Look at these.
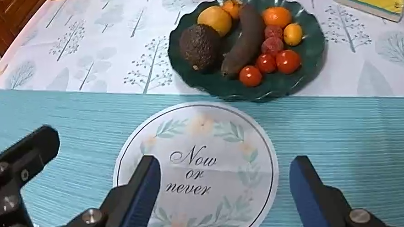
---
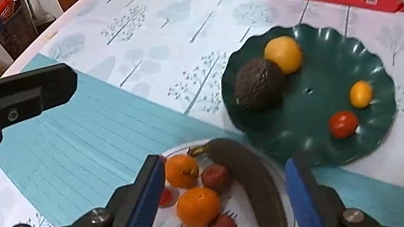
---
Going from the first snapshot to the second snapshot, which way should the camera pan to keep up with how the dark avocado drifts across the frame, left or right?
right
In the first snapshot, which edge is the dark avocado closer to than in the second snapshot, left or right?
left
